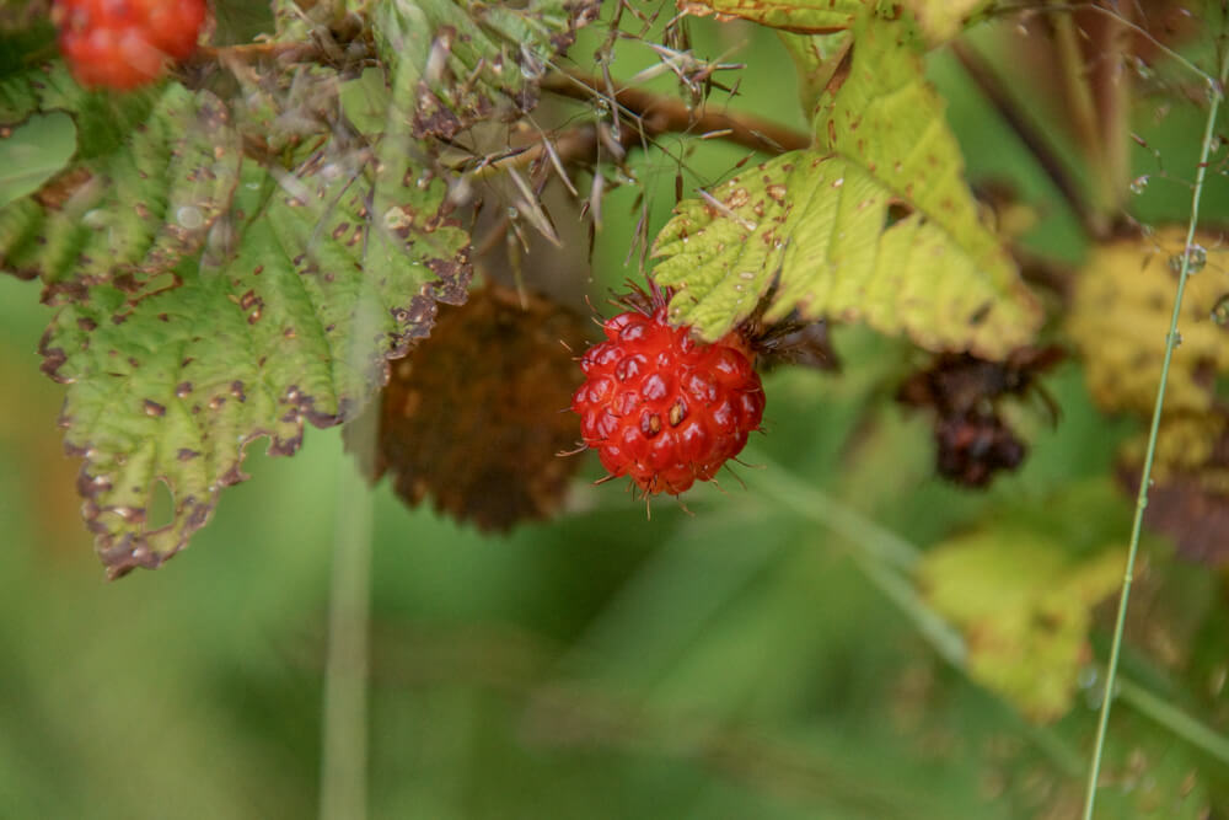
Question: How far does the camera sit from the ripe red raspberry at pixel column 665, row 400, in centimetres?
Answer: about 12.9 centimeters

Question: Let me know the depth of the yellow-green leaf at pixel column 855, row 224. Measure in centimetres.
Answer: about 12.3 centimeters

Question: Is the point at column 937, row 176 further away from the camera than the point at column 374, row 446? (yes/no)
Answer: no

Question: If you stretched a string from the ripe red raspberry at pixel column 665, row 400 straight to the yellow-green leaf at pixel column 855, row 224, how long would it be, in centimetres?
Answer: about 2.1 centimeters

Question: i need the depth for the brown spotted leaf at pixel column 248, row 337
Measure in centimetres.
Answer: about 13.3 centimeters

